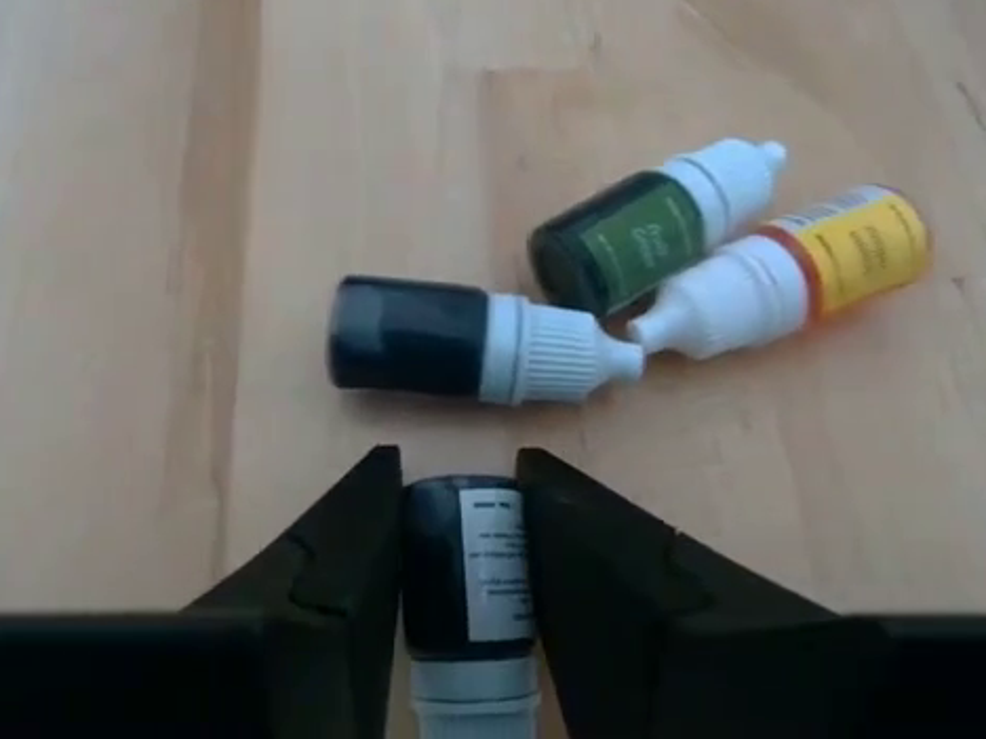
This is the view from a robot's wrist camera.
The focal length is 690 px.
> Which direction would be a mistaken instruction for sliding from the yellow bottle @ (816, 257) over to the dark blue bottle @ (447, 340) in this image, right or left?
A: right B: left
A: right
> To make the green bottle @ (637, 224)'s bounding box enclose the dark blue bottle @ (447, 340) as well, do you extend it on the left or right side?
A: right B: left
B: left
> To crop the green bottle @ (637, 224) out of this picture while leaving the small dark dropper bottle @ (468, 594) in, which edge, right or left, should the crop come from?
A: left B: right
B: right
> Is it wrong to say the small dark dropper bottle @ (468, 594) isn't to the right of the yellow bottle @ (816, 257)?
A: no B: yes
A: no
